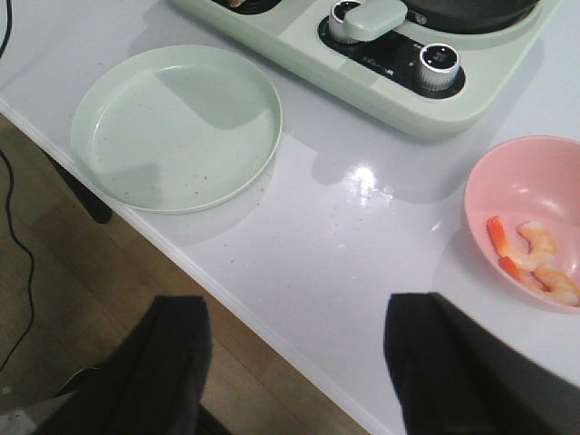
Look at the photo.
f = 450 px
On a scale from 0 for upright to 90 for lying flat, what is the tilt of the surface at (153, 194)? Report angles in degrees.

~88 degrees.

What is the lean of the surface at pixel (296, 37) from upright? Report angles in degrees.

~86 degrees.

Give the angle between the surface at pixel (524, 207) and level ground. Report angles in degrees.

~27 degrees.

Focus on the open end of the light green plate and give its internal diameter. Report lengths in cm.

~17 centimeters.

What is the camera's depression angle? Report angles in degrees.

~64 degrees.

